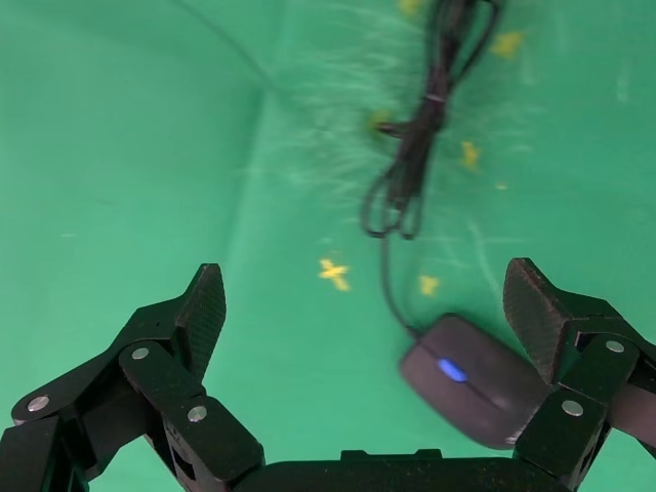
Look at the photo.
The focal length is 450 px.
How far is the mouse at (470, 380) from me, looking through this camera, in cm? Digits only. 26.3
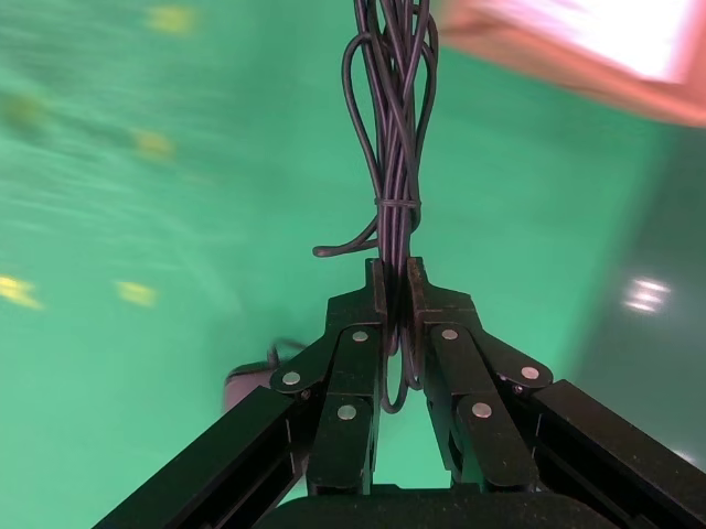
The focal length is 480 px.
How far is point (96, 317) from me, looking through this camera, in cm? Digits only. 21.7
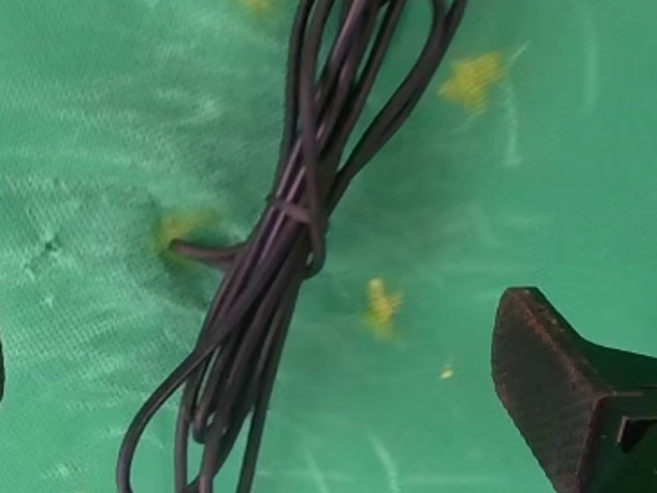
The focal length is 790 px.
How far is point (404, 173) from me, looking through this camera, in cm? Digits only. 18.2
